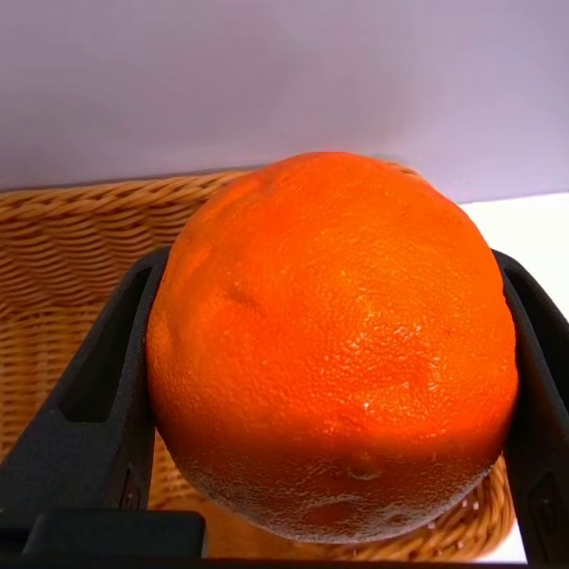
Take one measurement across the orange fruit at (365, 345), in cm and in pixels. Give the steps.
Actual size ≈ 6.4 cm
Opposite edges: (147, 359), (513, 336)
Size in pixels = √((513 - 147)² + (359 - 336)²) = 367 px
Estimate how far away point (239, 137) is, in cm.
24.2
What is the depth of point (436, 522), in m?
0.224
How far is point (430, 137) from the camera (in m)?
0.274
